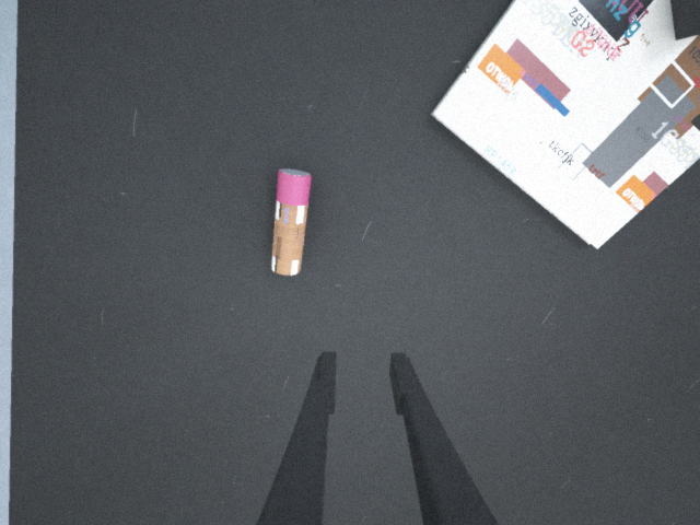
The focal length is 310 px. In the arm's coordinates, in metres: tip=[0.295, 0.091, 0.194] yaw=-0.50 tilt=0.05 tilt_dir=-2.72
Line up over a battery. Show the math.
Battery: at (290, 220)
Going straight down, the gripper lands at: (360, 268)
Error right in the image ~ -0.048 m
Error up in the image ~ 0.043 m
Image right, in the arm's axes = (cos(yaw), sin(yaw)) = (cos(-0.50), sin(-0.50)) = (0.878, -0.479)
Image up, in the arm's axes = (-sin(yaw), cos(yaw)) = (0.479, 0.878)
Move = error right * image right + error up * image up = -0.048 * (0.878, -0.479) + 0.043 * (0.479, 0.878) = (-0.022, 0.061) m
New position = tip + move = (0.295, 0.091) + (-0.022, 0.061) = (0.273, 0.152) m
Distance to move = sqrt((-0.022)**2 + 0.061**2) = 0.065 m
Lined up already (within 0.02 m)? 0.065 >= 0.02, so no
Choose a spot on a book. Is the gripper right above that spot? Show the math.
Book: at (582, 106)
Going straight down, the gripper lands at: (360, 268)
Error right in the image ~ 0.126 m
Error up in the image ~ 0.113 m
Image right, in the arm's axes = (cos(yaw), sin(yaw)) = (cos(-0.50), sin(-0.50)) = (0.878, -0.479)
Image up, in the arm's axes = (-sin(yaw), cos(yaw)) = (0.479, 0.878)
Move = error right * image right + error up * image up = 0.126 * (0.878, -0.479) + 0.113 * (0.479, 0.878) = (0.165, 0.039) m
New position = tip + move = (0.295, 0.091) + (0.165, 0.039) = (0.460, 0.130) m
Distance to move = sqrt(0.165**2 + 0.039**2) = 0.170 m
Lined up (within 0.02 m)? 0.170 >= 0.02, so no
